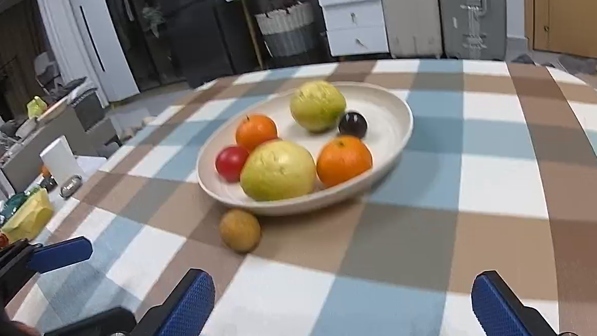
Prompt: If the photo were read like a map with north at the top, which of the small brown kiwi-like fruit at [239, 227] or the large yellow-green fruit at [278, 170] would be further south?
Response: the small brown kiwi-like fruit

Prompt: Pushing the cream plate at [389, 117] rightward: does that bring it nearer the image centre?
Response: no

Prompt: Is the pixel column number of the cream plate at [389, 117] higher than that of the image's centre column?
Response: yes

